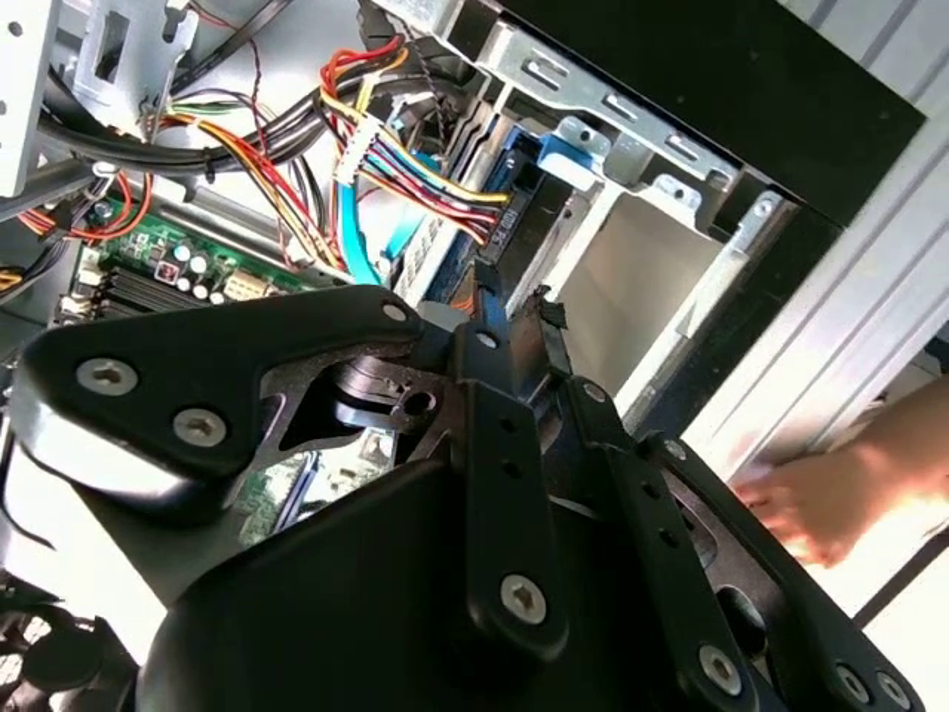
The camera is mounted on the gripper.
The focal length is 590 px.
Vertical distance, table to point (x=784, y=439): 0.0 inches
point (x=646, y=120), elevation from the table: 6.6 inches
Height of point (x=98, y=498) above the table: 11.0 inches
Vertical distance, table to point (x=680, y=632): 11.5 inches
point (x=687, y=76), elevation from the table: 6.8 inches
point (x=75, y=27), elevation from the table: 0.0 inches
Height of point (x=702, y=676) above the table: 11.7 inches
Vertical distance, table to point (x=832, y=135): 6.8 inches
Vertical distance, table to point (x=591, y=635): 11.4 inches
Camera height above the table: 13.2 inches
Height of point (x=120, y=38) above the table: 2.1 inches
